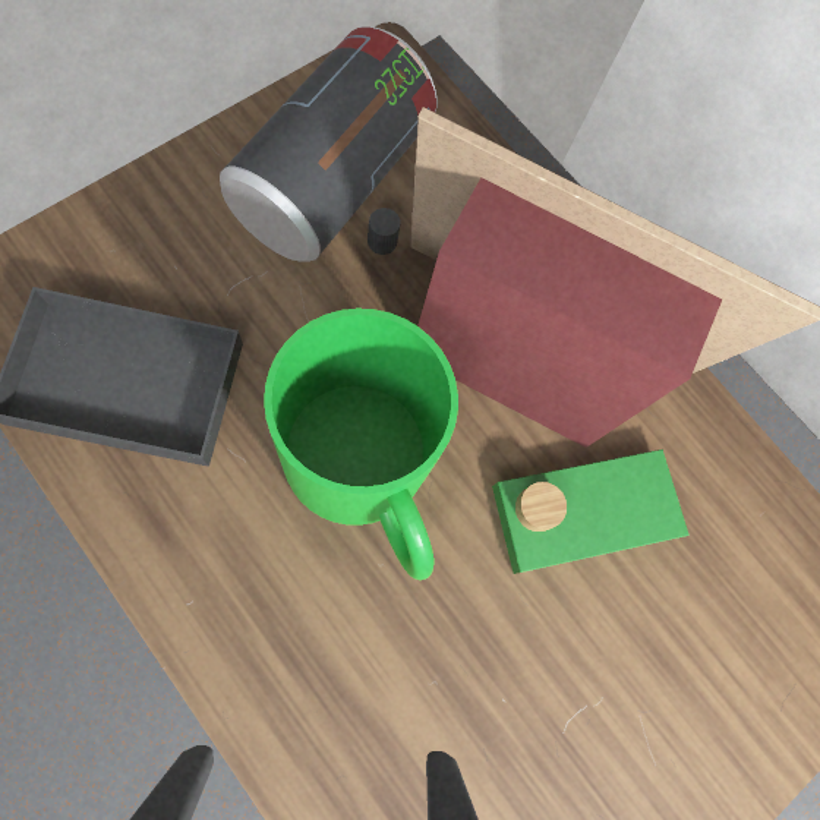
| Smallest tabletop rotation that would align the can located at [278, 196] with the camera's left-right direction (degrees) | 56 |
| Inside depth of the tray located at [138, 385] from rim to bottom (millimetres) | 18 |
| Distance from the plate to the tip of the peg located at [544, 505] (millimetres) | 12 |
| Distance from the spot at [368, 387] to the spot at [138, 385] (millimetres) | 123 |
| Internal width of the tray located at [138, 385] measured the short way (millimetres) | 68 |
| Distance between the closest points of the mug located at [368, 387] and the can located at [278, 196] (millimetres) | 66 |
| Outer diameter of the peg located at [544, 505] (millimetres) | 24 |
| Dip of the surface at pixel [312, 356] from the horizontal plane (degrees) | 90 |
